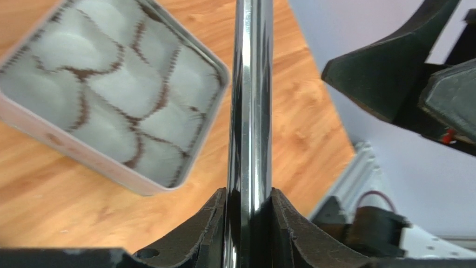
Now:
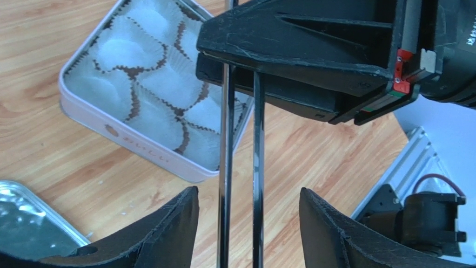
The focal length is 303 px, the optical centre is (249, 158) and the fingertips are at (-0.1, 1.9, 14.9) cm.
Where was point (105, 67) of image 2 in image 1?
[49, 66]
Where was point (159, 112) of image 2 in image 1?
[110, 119]
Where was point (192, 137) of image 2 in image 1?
[147, 148]
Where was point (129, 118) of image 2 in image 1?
[76, 125]
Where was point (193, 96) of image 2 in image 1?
[150, 104]
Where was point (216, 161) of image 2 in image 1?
[171, 174]
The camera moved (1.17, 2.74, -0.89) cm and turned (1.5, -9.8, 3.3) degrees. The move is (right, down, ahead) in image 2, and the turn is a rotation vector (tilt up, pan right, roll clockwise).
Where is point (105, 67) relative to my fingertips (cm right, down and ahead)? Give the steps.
Same point in image 1: (49, 66)
Lens distortion: small
Corrected for the turn = (49, 66) rotated by (-1.5, 9.8, -3.3) degrees = (113, 92)
Shift in y = 92 - 67 = 25 px
Pixels from centre = 92 - 158 = -66 px
Depth = (focal length * move down - pixels from centre * move ahead) / shift = (303 * 2.74 - (-66) * (-0.89)) / 25 = (830.22 - 58.74) / 25 = 771.48 / 25 = 30.9 cm
Right of the camera ≈ -14.8 cm
Down from the camera ≈ -9.3 cm
From the fingertips = (right, down, depth) - fingertips = (-14.8, -9.3, 30.9) - (-0.1, 1.9, 14.9) = (-14.7, -11.2, 16.0) cm
Would closing now pinch that exact spot? no
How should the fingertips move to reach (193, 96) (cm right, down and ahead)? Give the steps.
Same point in image 1: (150, 104)
Lens distortion: small
Corrected for the turn = (150, 104) rotated by (-1.5, 9.8, -3.3) degrees = (203, 118)
Shift in y = 118 - 96 = 22 px
Pixels from centre = 118 - 158 = -40 px
Depth = (focal length * move down - pixels from centre * move ahead) / shift = (303 * 2.74 - (-40) * (-0.89)) / 22 = (830.22 - 35.6) / 22 = 794.62 / 22 = 36.1 cm
Right of the camera = (x - centre x) * depth / focal length = (193 - 249) * 36.1 / 303 = -6.7 cm
Down from the camera = (y - centre y) * depth / focal length = (96 - 158) * 36.1 / 303 = -7.4 cm
From the fingertips = (right, down, depth) - fingertips = (-6.7, -7.4, 36.1) - (-0.1, 1.9, 14.9) = (-6.6, -9.3, 21.2) cm
Would closing now pinch that exact spot? no
